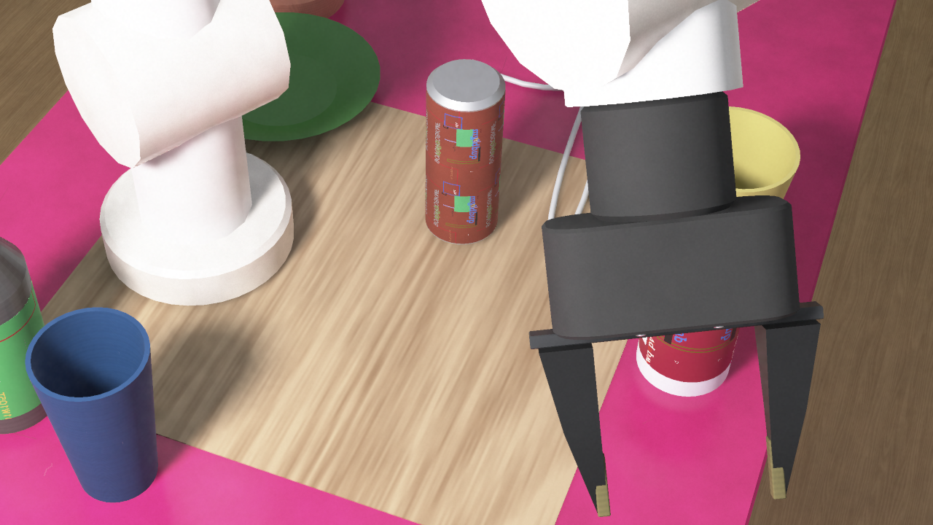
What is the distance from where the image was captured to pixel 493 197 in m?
1.00

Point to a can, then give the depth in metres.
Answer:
(463,150), 0.951 metres

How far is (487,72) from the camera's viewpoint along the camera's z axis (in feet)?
3.11

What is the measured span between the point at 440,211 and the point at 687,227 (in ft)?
1.35

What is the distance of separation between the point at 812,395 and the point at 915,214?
43.1cm

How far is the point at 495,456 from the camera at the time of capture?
0.90m

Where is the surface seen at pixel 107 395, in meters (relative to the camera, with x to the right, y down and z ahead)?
(-0.198, 0.073, 0.778)

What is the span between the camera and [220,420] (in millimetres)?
909

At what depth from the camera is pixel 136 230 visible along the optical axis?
0.97m

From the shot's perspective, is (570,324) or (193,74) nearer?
(570,324)

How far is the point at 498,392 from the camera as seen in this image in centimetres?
93.0

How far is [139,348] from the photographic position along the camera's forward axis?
0.82 metres

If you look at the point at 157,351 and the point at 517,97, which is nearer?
the point at 157,351

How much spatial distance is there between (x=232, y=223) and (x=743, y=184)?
0.36 m

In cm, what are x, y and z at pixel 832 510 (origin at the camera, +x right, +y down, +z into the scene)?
(48.1, 32.5, 185.5)

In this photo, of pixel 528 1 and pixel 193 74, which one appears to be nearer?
pixel 528 1

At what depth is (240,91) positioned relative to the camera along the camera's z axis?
0.88 m

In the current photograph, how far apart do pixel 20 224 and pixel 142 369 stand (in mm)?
288
